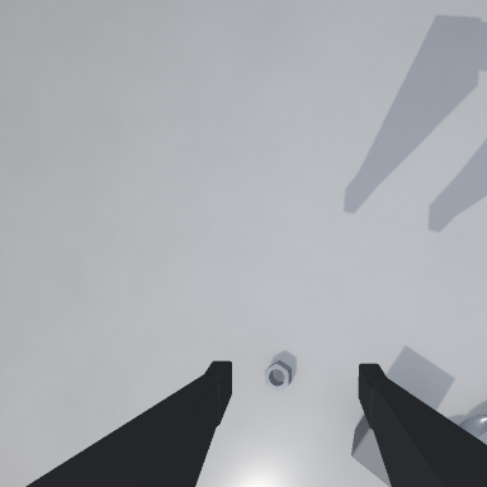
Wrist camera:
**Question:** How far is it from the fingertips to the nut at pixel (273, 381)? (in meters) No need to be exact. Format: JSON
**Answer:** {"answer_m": 0.10}

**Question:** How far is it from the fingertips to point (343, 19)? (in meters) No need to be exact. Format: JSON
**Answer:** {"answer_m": 0.24}

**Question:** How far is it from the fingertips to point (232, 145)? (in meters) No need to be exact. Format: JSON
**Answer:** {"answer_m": 0.18}

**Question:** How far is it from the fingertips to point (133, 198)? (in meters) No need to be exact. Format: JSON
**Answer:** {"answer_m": 0.21}

